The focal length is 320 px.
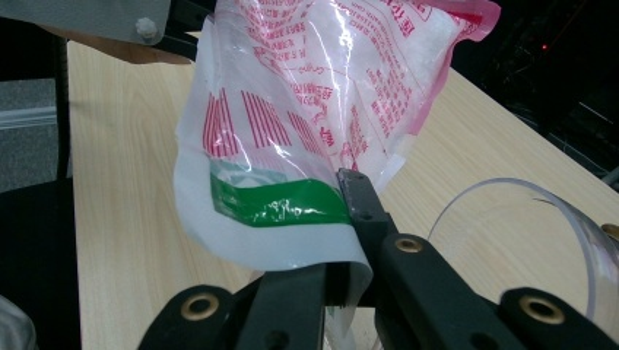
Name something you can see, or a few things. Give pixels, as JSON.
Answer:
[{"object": "clear bag", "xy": [292, 131]}]

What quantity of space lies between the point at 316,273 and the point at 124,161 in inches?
12.37

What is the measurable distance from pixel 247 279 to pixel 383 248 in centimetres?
20.6

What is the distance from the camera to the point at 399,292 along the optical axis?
0.06 metres

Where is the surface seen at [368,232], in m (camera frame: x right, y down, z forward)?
(0.015, 0.015, 0.080)

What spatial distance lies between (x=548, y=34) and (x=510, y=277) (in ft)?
6.20

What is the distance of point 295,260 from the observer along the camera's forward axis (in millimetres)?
68

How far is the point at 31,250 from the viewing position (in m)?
0.32

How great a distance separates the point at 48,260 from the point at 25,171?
0.97m

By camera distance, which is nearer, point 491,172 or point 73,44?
point 491,172

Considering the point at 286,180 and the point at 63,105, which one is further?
the point at 63,105

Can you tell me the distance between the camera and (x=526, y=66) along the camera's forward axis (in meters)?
1.69

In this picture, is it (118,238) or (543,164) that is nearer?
(118,238)

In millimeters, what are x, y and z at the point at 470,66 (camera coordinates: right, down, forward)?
(766, -514, 1494)

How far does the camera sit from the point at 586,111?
1.69 metres

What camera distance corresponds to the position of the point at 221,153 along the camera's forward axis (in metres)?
0.08

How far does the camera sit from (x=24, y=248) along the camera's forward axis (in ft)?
1.06

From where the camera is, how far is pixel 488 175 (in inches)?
15.55
